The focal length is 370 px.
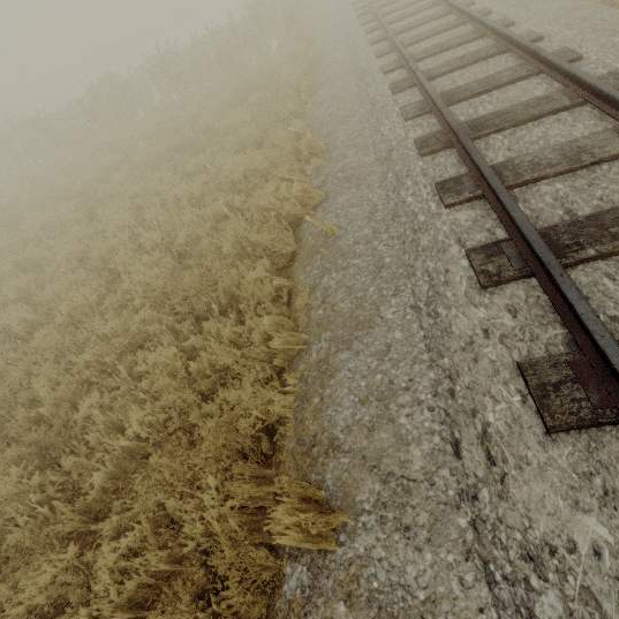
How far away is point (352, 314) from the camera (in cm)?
356

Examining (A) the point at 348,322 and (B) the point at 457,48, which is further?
(B) the point at 457,48

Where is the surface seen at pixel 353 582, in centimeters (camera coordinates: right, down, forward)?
(26, 160, 223)

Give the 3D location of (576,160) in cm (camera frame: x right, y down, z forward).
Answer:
(266, -148, 345)

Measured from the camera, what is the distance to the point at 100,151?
12.2 meters

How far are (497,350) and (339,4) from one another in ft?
57.4

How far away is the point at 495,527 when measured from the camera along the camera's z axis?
206cm

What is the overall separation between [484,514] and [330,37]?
13750 mm

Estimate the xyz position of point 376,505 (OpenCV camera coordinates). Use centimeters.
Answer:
(44, 126, 242)

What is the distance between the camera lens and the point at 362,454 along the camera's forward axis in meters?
2.66

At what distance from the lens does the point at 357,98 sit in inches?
283

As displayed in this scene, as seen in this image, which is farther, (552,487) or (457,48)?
(457,48)

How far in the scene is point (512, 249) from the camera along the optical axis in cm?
305

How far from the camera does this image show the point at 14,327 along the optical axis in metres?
6.35

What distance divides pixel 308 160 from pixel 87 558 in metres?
6.13

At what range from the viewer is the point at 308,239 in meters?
4.96

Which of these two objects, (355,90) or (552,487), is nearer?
(552,487)

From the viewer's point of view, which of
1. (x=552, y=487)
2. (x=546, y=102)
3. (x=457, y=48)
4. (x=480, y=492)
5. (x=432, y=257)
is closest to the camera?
(x=552, y=487)

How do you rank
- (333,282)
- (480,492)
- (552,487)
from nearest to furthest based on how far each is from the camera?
(552,487) → (480,492) → (333,282)

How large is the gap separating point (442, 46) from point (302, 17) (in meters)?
11.9

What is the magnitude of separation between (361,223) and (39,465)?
4347mm

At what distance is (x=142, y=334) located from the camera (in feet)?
17.0
